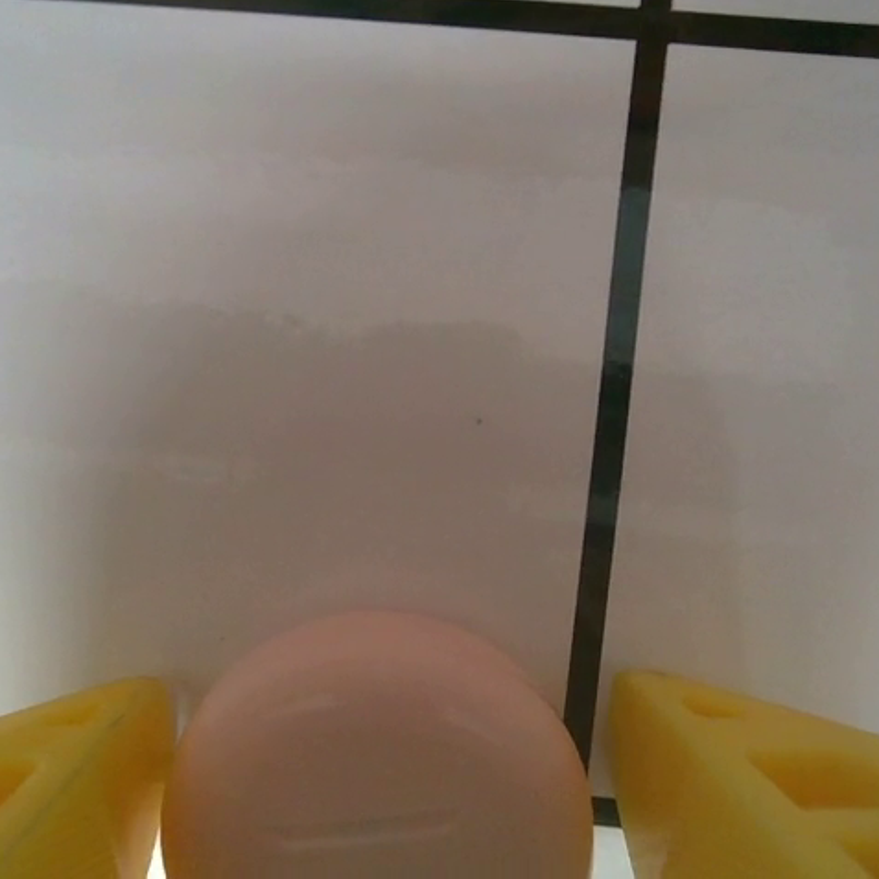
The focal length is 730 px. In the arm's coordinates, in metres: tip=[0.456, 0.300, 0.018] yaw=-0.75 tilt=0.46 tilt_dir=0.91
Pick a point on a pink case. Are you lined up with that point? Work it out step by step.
Pink case: at (376, 778)
Going straight down, the gripper lands at: (387, 713)
Gap right in the picture: about 0.000 m
Gap up in the picture: about 0.000 m
Picture right, in the arm's axes = (cos(yaw), sin(yaw)) = (cos(-0.75), sin(-0.75)) = (0.732, -0.682)
Picture up, in the arm's axes = (-sin(yaw), cos(yaw)) = (0.682, 0.732)
Move = gap right * picture right + gap up * picture up = 0.000 * (0.732, -0.682) + 0.000 * (0.682, 0.732) = (0.000, 0.000) m
Goal = tip + move = (0.456, 0.300) + (0.000, 0.000) = (0.456, 0.300) m
Distance to move = sqrt(0.000^2 + 0.000^2) = 0.000 m
Lined up (within 0.02 m)? 0.000 < 0.02, so yes
